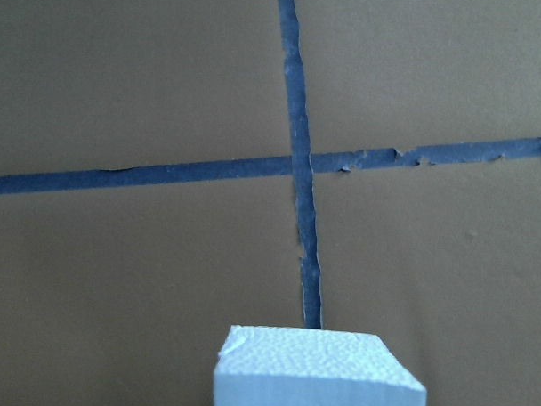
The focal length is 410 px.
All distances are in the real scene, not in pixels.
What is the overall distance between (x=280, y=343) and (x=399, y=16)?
17.9 cm

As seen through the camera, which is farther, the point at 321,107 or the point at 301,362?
the point at 321,107

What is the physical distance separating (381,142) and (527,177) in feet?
0.240

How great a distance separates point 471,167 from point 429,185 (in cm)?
2.3

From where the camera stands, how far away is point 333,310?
0.201 m

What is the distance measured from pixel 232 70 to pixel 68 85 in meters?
0.089

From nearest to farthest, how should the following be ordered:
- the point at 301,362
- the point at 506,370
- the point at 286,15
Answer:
the point at 301,362
the point at 506,370
the point at 286,15

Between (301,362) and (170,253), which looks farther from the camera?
(170,253)

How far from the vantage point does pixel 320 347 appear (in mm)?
123

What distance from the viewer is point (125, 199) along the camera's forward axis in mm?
211

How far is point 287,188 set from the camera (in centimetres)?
20.8

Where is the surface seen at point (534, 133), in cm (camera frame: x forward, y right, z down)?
(20.5, 13.2, -3.5)

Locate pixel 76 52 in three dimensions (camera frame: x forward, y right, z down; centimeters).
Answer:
(22.0, -10.5, -8.1)

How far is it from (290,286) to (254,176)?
0.058m

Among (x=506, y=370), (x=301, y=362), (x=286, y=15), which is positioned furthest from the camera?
(x=286, y=15)

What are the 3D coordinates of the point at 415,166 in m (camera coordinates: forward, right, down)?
(0.206, 0.073, -0.018)

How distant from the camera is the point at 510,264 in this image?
199 mm

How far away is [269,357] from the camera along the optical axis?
112 millimetres

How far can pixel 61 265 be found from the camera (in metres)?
0.209

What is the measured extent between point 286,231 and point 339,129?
59 millimetres

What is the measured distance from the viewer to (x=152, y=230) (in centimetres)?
20.9

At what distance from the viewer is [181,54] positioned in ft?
0.713
